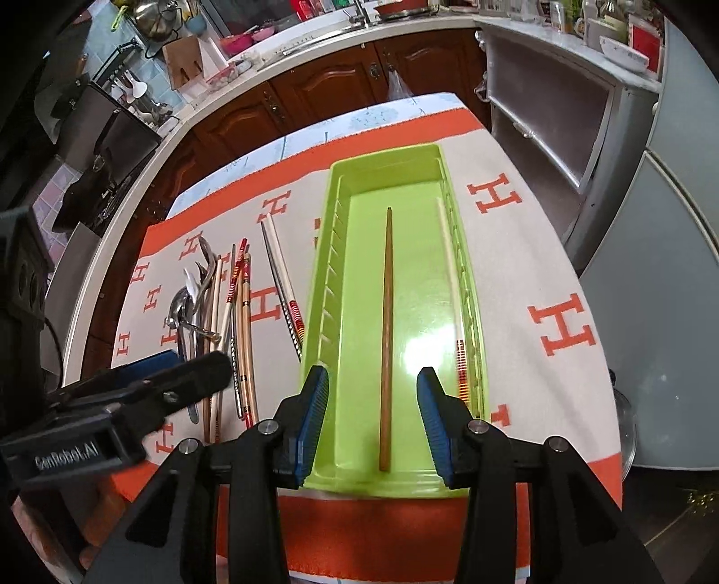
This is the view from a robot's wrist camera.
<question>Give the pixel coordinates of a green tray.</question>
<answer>(387, 155)</answer>
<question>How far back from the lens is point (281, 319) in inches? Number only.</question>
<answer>10.1</answer>
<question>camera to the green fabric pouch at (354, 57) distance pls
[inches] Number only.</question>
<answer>not visible</answer>
